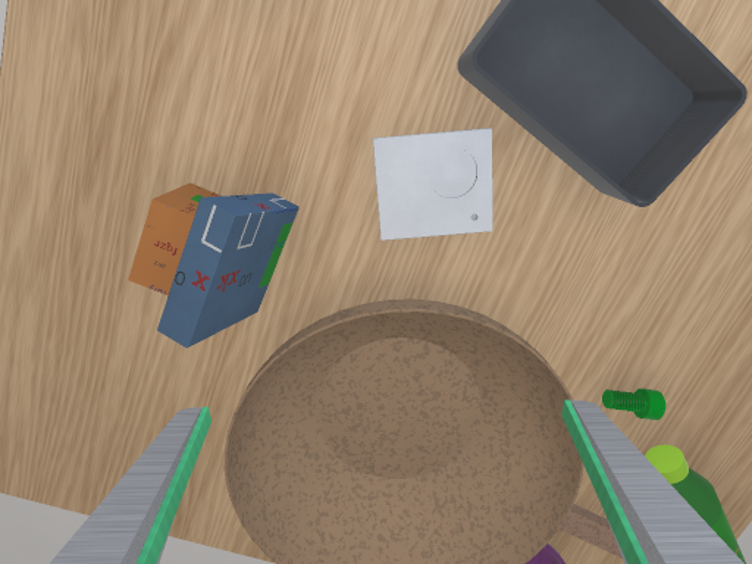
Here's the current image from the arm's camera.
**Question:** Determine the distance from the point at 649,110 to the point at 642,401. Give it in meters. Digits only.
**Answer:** 0.23

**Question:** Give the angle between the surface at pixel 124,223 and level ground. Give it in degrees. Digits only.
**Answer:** 0

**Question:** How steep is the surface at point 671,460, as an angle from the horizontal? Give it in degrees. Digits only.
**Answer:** 89

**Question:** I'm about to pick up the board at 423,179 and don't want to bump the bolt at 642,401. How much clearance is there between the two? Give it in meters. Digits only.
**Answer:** 0.17

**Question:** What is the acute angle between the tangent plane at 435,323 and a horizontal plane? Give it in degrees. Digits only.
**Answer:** 37

